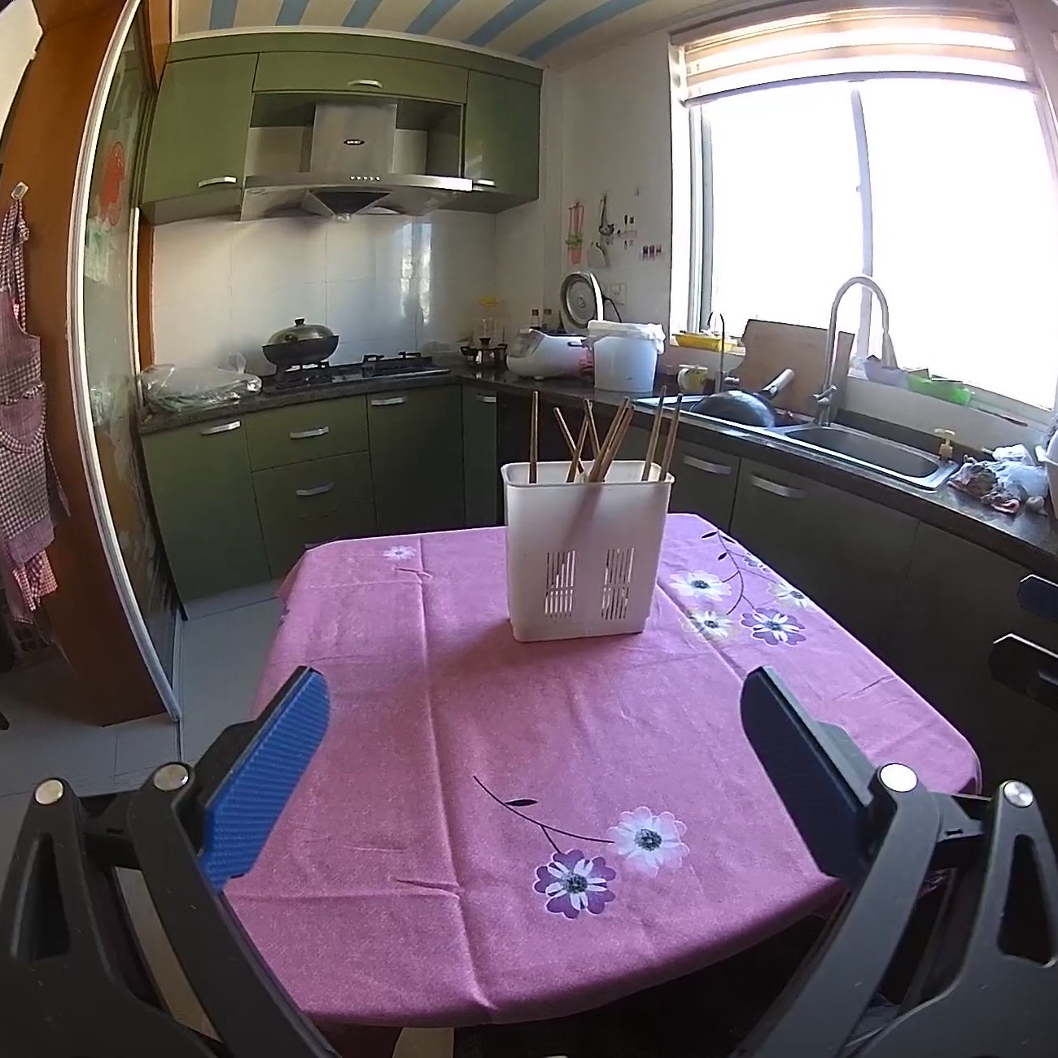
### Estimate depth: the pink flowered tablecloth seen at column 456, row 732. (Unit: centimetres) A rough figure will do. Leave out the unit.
36

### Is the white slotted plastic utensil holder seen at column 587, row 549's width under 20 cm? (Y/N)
Y

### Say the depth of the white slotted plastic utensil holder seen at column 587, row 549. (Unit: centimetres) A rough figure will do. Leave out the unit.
43

